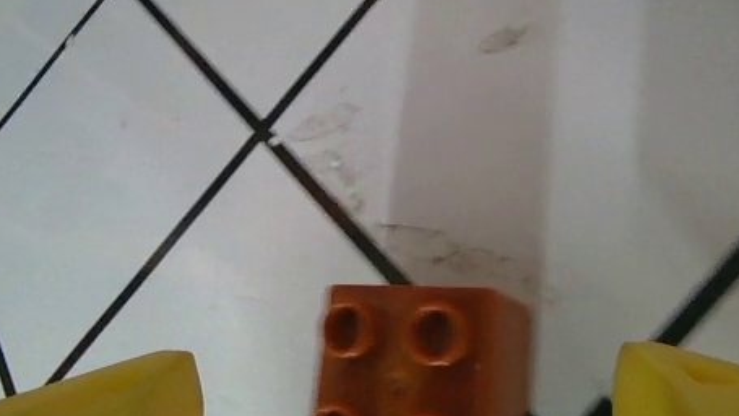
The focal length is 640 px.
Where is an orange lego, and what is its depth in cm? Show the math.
Pixel: (424, 381)
Edge pixels: (318, 393), (529, 400)
Size in pixels = √((529 - 318)² + (400 - 393)²) = 211 px
Physical size ≈ 3.5 cm
Depth = focal length · physical size / size in pixels = 640 · 3.5 / 211 = 10.6 cm
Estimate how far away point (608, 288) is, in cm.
11.0
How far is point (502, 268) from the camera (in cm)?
12.0
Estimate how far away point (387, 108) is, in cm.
14.5
